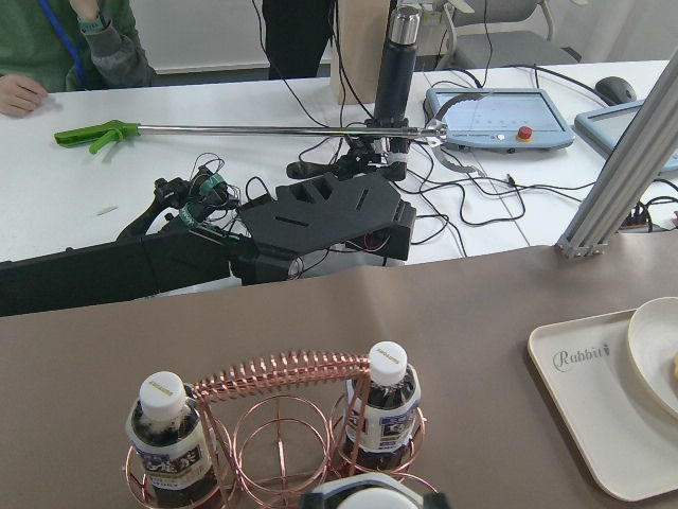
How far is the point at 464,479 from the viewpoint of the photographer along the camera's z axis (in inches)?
21.04

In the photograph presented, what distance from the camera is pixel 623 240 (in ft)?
2.563

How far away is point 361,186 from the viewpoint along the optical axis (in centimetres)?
79.6

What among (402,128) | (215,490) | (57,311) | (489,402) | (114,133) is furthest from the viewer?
(114,133)

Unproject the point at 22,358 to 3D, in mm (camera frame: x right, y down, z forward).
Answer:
(-379, 122, 588)

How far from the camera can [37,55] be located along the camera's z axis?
115.9 centimetres

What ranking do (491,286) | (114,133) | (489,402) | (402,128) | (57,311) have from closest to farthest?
(489,402)
(57,311)
(491,286)
(402,128)
(114,133)

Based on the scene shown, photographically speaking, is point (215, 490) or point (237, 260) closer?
point (215, 490)

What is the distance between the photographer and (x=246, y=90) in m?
1.176

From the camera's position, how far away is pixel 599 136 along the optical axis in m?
1.108

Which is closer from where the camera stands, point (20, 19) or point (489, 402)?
point (489, 402)

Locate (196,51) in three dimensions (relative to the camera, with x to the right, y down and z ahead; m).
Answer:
(-0.663, -0.954, 2.282)

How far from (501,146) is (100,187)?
813 mm

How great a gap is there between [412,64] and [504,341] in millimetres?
648

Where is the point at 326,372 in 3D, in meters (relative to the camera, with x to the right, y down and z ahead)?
(-0.007, 0.061, 0.261)

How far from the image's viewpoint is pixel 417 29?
991mm

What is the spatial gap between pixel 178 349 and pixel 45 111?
2.528 feet

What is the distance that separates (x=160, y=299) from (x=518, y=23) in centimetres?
219.3

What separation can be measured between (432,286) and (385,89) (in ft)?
1.788

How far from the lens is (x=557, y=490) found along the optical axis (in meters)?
0.534

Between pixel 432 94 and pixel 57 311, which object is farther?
pixel 432 94

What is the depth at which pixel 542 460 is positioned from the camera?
21.78 inches

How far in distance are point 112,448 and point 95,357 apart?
0.118 meters
